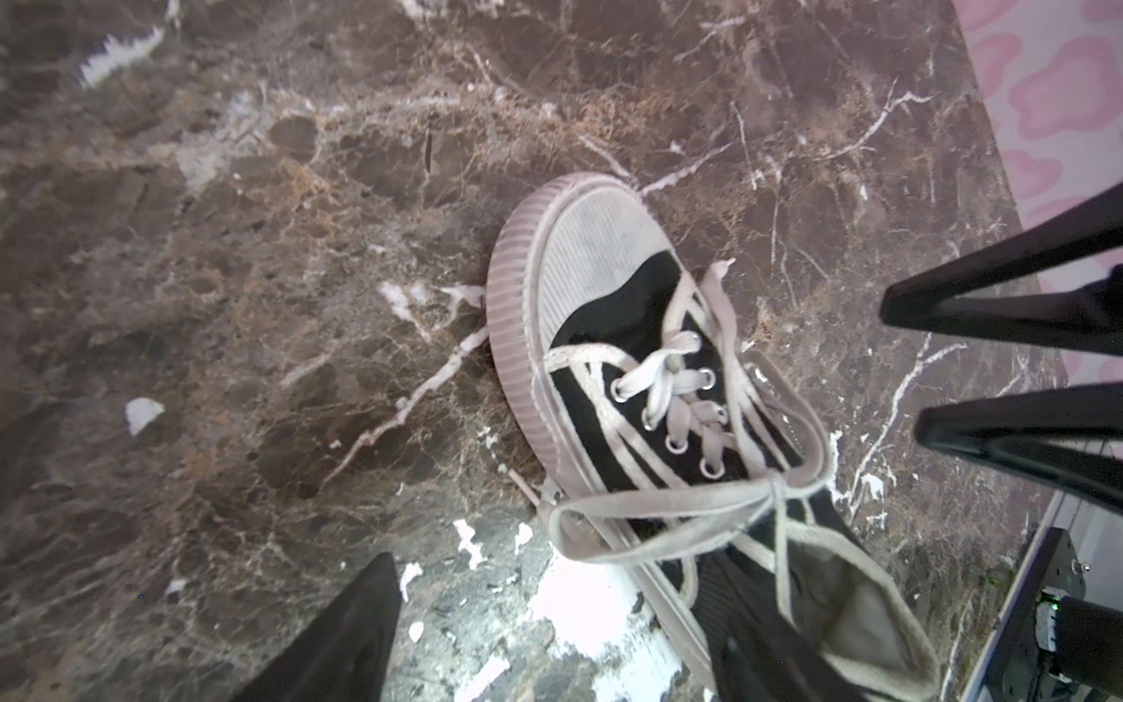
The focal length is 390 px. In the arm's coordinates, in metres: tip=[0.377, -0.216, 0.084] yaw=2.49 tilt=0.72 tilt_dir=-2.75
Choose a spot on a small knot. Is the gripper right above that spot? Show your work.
Small knot: at (775, 486)
Spot straight below the gripper: (466, 507)
Gap right in the image ≈ 0.084 m
Gap up in the image ≈ 0.014 m
Image right, in the arm's axes = (cos(yaw), sin(yaw)) = (cos(2.49), sin(2.49)) = (-0.795, 0.606)
Image up, in the arm's axes = (-sin(yaw), cos(yaw)) = (-0.606, -0.795)
Move = gap right * image right + gap up * image up = 0.084 * (-0.795, 0.606) + 0.014 * (-0.606, -0.795) = (-0.075, 0.040) m
New position = tip + move = (0.377, -0.216) + (-0.075, 0.040) = (0.302, -0.176) m
Distance to move = sqrt((-0.075)^2 + 0.040^2) = 0.085 m
Lined up (within 0.02 m)? 0.085 >= 0.02, so no
